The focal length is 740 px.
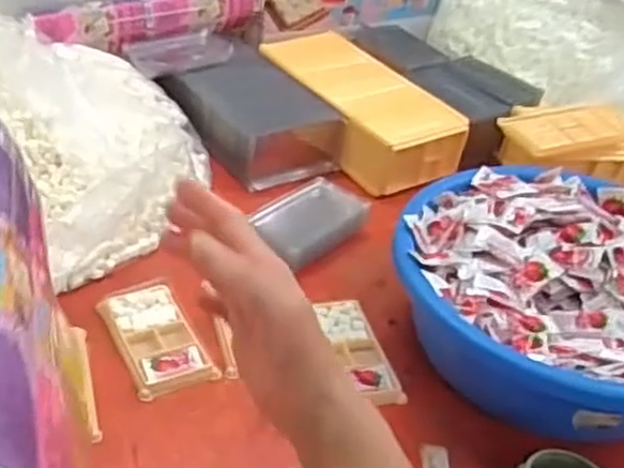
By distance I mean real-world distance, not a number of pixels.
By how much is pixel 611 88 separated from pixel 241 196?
0.548m

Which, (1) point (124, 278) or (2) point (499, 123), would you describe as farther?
(2) point (499, 123)

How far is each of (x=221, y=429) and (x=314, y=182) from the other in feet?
1.248

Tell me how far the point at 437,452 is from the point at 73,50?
70.0 cm

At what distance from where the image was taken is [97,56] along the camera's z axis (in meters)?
1.006

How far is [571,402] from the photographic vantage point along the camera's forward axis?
2.055 ft

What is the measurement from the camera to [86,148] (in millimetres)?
865

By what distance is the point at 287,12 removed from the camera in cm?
117.1

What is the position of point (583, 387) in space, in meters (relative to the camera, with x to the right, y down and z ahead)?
(0.211, 0.123, 0.616)

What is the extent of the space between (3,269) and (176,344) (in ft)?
1.399

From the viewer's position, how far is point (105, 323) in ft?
2.371

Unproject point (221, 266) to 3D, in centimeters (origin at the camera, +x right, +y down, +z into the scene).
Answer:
(-4.6, 1.6, 35.7)

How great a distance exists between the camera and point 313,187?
93.4 centimetres

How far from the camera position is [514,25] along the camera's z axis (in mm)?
1167

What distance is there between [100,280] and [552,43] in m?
0.770

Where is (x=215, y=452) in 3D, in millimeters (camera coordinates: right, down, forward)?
(-87, 193, 634)

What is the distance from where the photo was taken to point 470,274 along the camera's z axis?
27.60 inches

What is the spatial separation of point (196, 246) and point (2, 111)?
631mm

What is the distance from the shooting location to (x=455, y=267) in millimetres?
708
